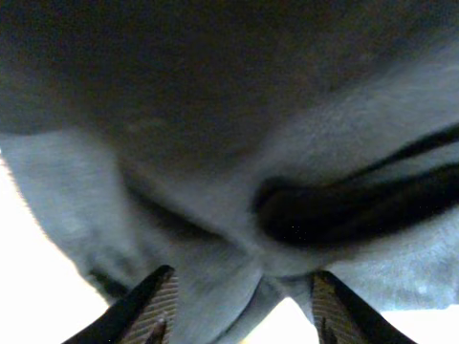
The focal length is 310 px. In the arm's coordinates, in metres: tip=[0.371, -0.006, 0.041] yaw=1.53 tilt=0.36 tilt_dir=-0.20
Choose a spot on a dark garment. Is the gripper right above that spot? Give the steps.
Dark garment: pixel (255, 144)
Spot straight below the gripper: (249, 210)
Error right in the image: about 0.001 m
Error up in the image: about 0.028 m
Image right, in the arm's axes = (cos(yaw), sin(yaw)) = (cos(1.53), sin(1.53)) = (0.041, 0.999)
Image up, in the arm's axes = (-sin(yaw), cos(yaw)) = (-0.999, 0.041)
Move = error right * image right + error up * image up = 0.001 * (0.041, 0.999) + 0.028 * (-0.999, 0.041) = (-0.028, 0.002) m
New position = tip + move = (0.371, -0.006) + (-0.028, 0.002) = (0.343, -0.004) m
Distance to move = sqrt((-0.028)^2 + 0.002^2) = 0.028 m
Lined up (within 0.02 m)? 0.028 >= 0.02, so no
